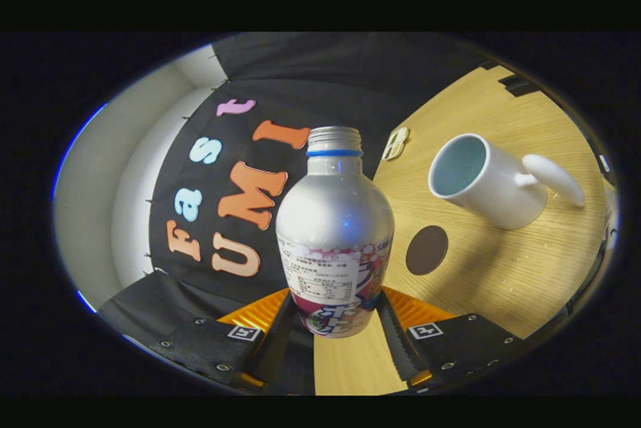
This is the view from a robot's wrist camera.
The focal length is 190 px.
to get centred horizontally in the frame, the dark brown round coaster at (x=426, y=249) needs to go left.
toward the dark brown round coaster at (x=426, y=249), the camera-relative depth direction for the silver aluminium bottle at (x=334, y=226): farther
